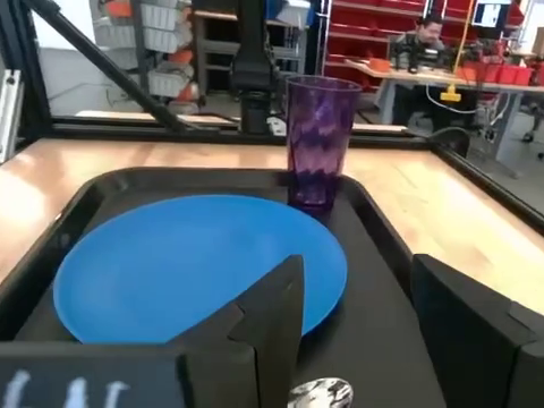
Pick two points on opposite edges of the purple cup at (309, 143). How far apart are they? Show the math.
Actual span: about 7.0 cm
Edge pixels: (287, 138), (344, 152)
Span in the image = sqrt((344 - 287)^2 + (152 - 138)^2) = 59 px
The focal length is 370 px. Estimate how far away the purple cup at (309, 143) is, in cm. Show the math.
Distance from the camera = focal length * actual span / span in the image = 370 * 7.0 / 59 = 43.9 cm
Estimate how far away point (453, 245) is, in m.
0.425
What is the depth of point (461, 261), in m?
0.399
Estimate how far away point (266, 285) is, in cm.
8.2
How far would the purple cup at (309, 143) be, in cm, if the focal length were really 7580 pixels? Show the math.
Distance from the camera = focal length * actual span / span in the image = 7580 * 7.0 / 59 = 899.3 cm
